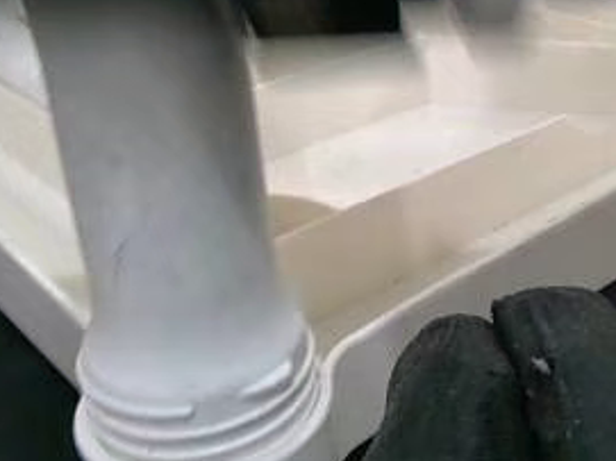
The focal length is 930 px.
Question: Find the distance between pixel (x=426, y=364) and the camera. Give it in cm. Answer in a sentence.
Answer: Pixel (x=426, y=364) sits about 8.1cm away.

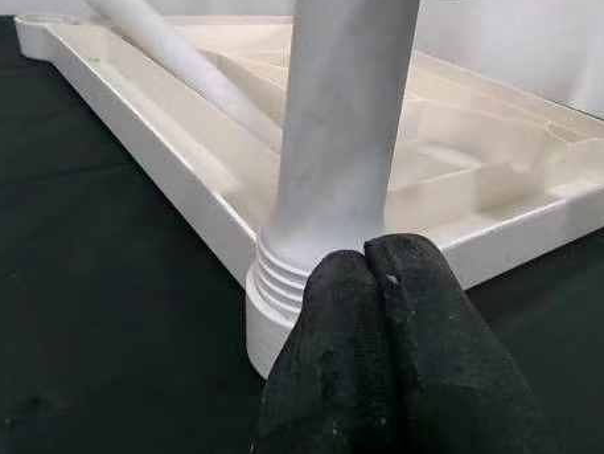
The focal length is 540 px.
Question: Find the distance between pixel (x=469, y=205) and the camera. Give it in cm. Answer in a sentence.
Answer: Pixel (x=469, y=205) sits about 32.1cm away.

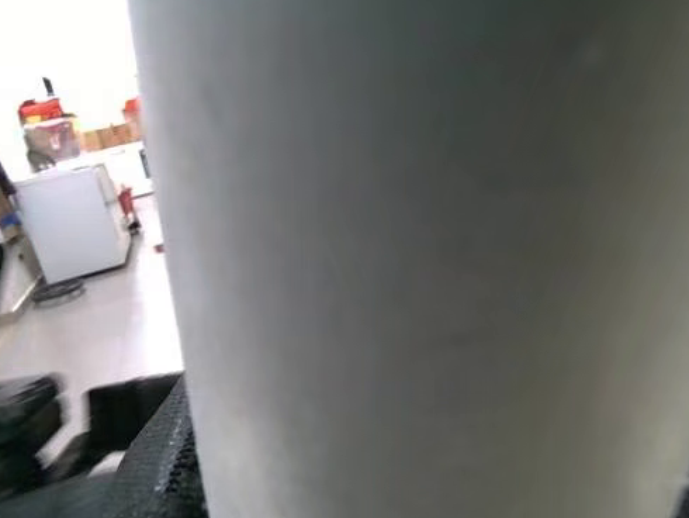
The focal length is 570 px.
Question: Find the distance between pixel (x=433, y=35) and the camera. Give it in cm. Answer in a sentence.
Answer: Pixel (x=433, y=35) sits about 4.1cm away.

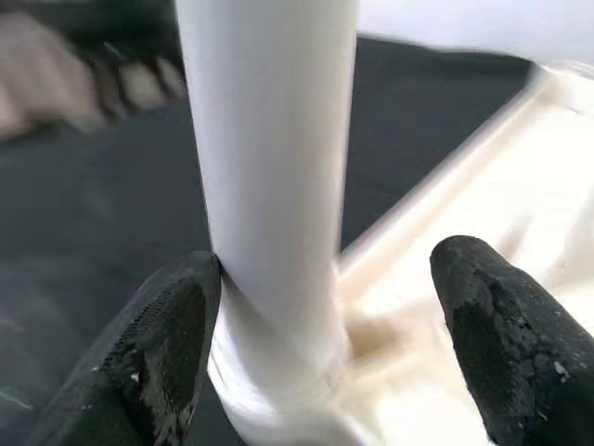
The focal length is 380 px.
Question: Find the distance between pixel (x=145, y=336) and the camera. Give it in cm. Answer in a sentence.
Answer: Pixel (x=145, y=336) sits about 6.3cm away.

